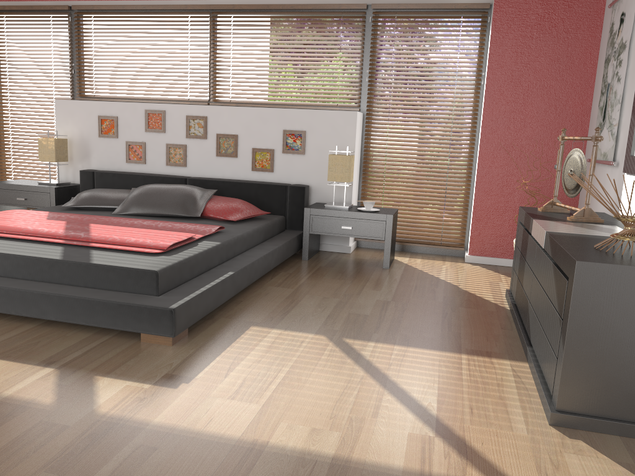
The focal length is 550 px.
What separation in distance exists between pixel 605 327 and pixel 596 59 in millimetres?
3022

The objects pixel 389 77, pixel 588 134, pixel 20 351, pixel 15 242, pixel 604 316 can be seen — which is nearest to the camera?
pixel 604 316

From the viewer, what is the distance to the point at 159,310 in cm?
249

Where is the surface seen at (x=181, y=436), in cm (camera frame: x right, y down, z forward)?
(-44, 65, 179)

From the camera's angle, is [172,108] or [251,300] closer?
[251,300]

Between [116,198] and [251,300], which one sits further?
[116,198]

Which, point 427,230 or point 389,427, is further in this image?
point 427,230

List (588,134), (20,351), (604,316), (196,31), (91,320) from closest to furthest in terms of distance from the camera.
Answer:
(604,316)
(20,351)
(91,320)
(588,134)
(196,31)

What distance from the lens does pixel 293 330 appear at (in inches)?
111

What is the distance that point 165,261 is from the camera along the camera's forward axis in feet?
9.26

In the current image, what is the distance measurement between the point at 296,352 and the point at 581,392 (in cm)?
118

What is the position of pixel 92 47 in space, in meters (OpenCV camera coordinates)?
(-2.18, -1.85, 5.32)

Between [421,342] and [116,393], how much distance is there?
144 centimetres

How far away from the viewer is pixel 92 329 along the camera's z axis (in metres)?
2.69

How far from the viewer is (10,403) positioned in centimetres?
194

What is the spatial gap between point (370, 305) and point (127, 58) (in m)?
3.60

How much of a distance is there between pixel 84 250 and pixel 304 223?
1797mm

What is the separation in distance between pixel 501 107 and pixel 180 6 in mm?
2992

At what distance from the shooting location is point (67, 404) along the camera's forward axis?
6.42 feet

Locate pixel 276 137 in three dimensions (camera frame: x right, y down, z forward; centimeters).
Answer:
(-35, -86, 475)

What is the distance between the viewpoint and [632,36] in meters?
3.37

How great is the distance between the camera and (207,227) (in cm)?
365

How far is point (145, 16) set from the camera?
16.9ft
